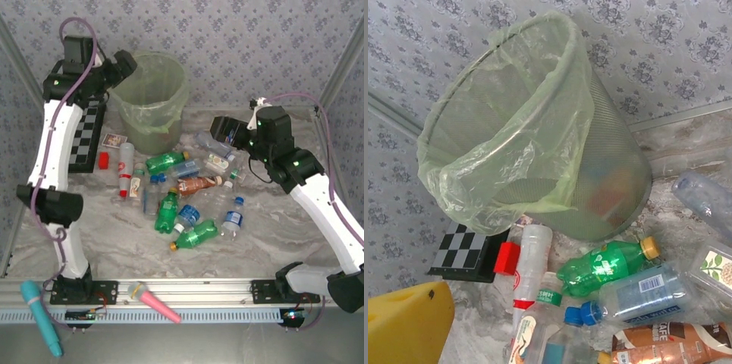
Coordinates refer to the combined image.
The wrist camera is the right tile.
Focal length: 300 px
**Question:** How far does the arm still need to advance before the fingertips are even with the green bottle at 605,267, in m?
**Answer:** Looks like 0.260 metres.

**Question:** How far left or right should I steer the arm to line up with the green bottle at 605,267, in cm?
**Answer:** From here, 1.5 centimetres right.

